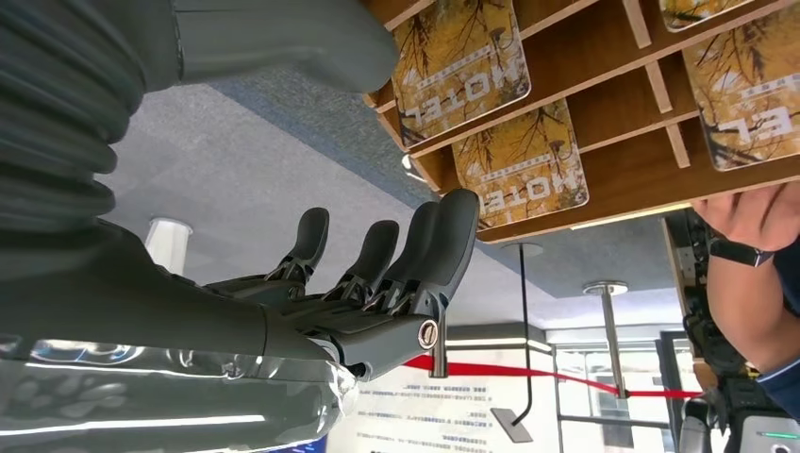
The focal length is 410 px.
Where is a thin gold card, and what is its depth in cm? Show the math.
Pixel: (518, 160)
Edges: (460, 181), (578, 150)
Size in the image = √((578 − 460)² + (181 − 150)²) = 122 px
Real size ≈ 4.9 cm
Distance from the camera = focal length × real size ÷ size in the image = 410 × 4.9 ÷ 122 = 16.5 cm
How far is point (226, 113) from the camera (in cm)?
163.0
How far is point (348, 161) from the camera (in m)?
1.928
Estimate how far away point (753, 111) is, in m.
0.119
